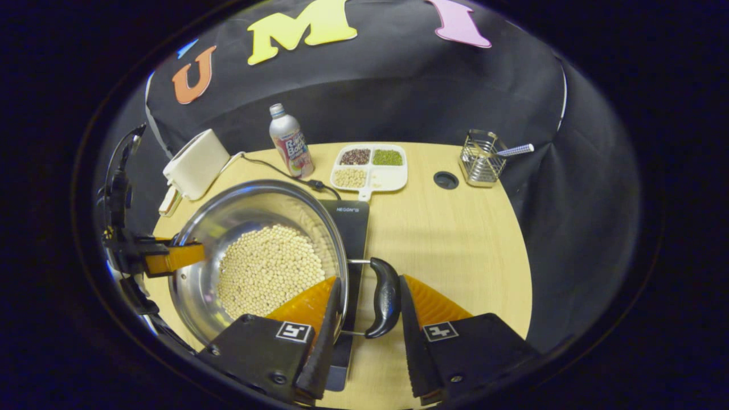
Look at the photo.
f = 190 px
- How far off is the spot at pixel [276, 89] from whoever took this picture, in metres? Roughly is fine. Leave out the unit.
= 0.40
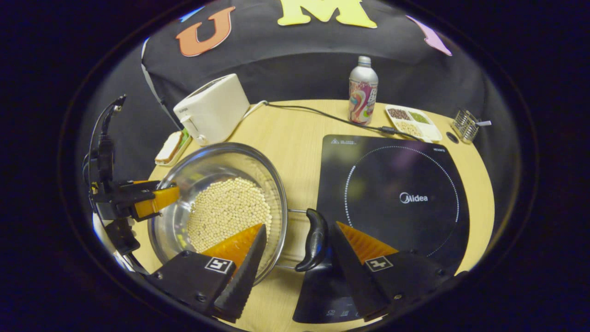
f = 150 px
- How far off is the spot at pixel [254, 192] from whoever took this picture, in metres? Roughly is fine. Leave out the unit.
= 0.23
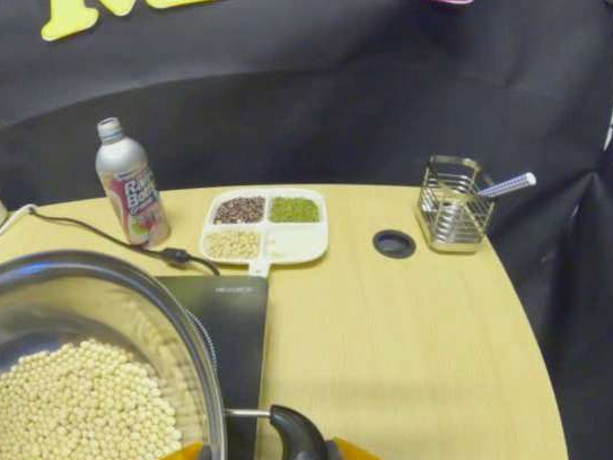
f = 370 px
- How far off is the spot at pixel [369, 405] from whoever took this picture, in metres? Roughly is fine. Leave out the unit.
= 0.27
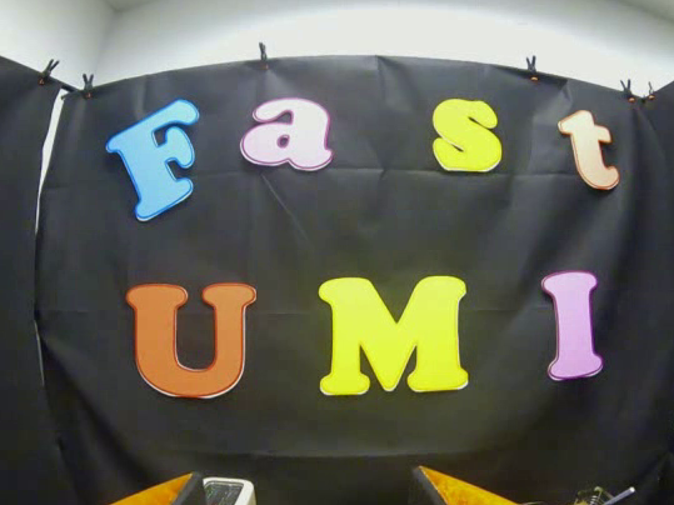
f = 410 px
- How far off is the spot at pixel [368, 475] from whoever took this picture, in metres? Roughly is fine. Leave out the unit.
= 0.67
